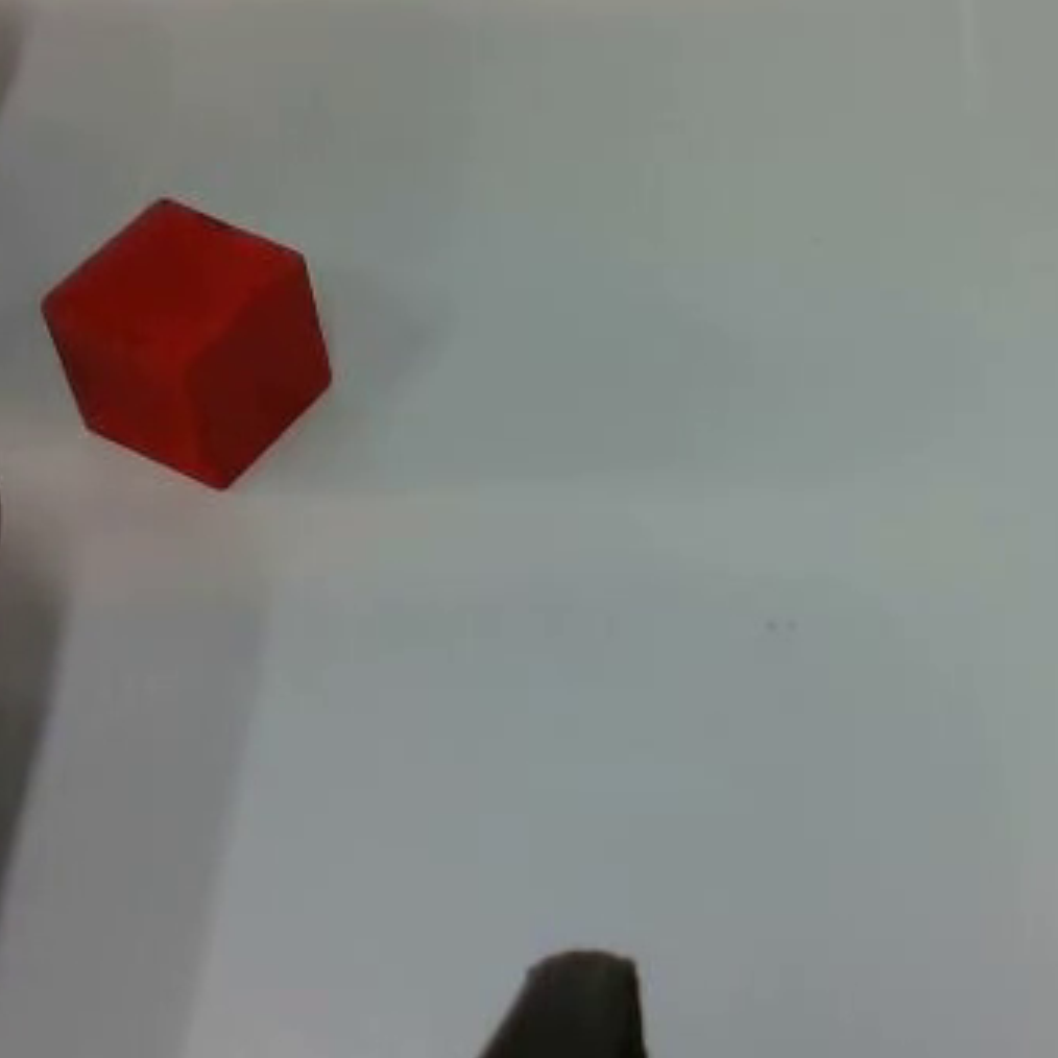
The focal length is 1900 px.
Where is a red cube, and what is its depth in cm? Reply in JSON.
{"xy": [186, 339], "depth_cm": 49.4}
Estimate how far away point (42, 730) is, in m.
0.47
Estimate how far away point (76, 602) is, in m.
0.50
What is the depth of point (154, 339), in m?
0.49
